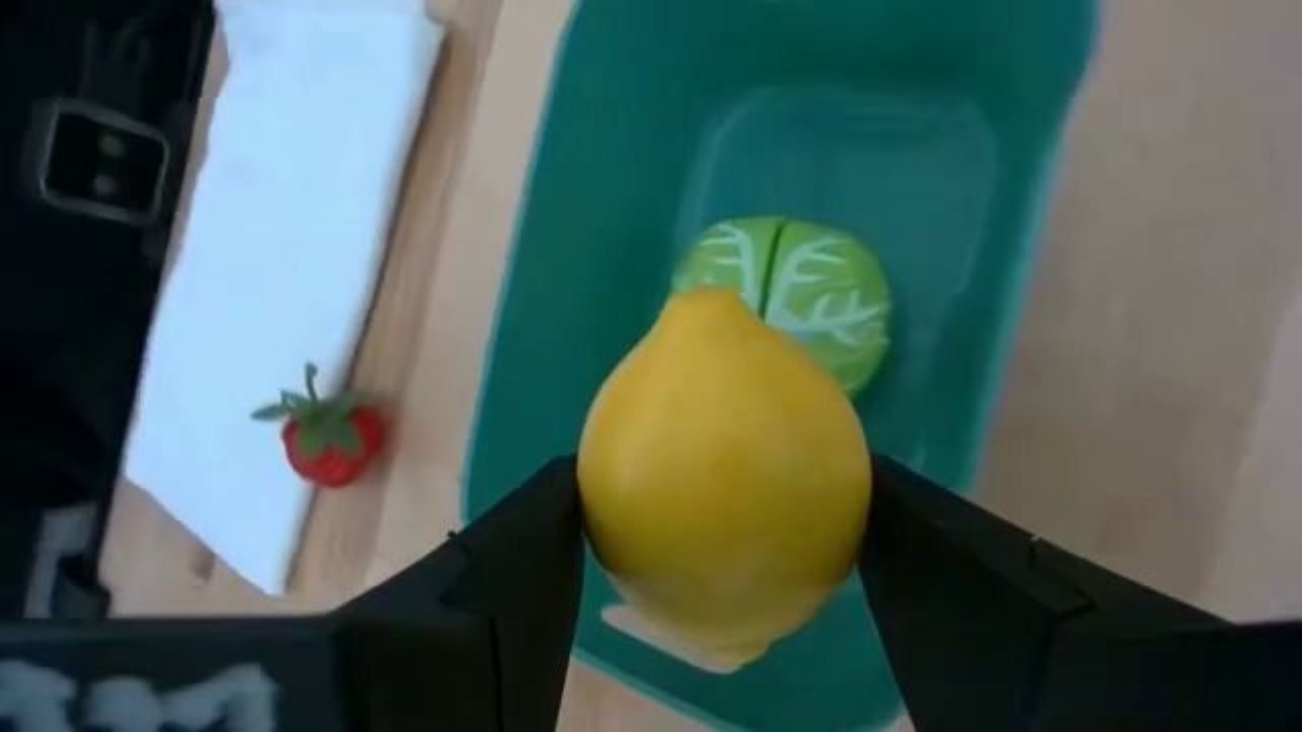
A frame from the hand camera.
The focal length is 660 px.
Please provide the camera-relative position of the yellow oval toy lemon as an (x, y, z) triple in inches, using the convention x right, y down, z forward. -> (0.3, 0.6, 3.2)
